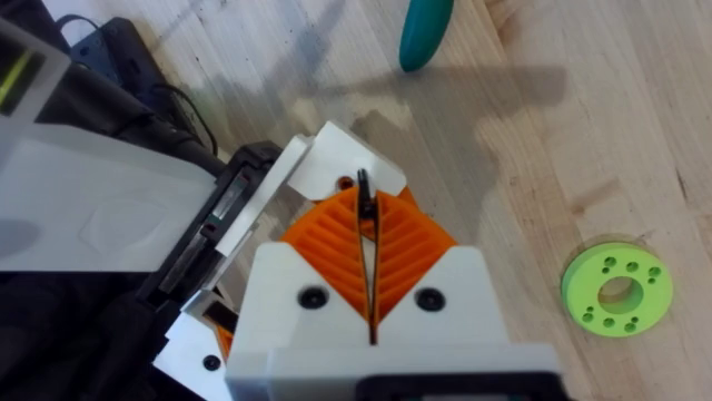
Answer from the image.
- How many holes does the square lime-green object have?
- It is round, not square.
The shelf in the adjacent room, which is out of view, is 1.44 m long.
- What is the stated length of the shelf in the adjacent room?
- The shelf is stated to be 1.44 m long.
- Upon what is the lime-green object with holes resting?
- The lime-green object is resting on a light wooden surface.
- between the surface at (45, 300) and the thin black screw at pixel (364, 193) which is further from camera
- the surface at (45, 300)
- distance from camera to the spot at pixel (425, 35)?
- about 12.8 inches
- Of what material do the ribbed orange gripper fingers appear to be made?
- The ribbed orange fingers appear to be made of plastic.
- Camera-to-surface at (268, 135) range?
- about 15.3 inches
- what is distance of the surface at (632, 203) to the camera
- about 14.3 inches
